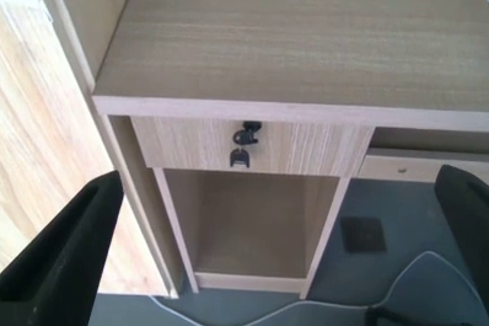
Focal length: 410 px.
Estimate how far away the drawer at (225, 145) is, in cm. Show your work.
Physical size ~ 28.3 cm
Edge pixels: (139, 142), (365, 151)
Size in pixels = sqrt((365 - 139)**2 + (151 - 142)**2) = 226 px
Distance from the camera = focal length * physical size / size in pixels = 410 * 28.3 / 226 = 51.3 cm
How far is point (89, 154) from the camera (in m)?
0.517
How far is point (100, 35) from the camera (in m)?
0.446
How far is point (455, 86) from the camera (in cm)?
43.9
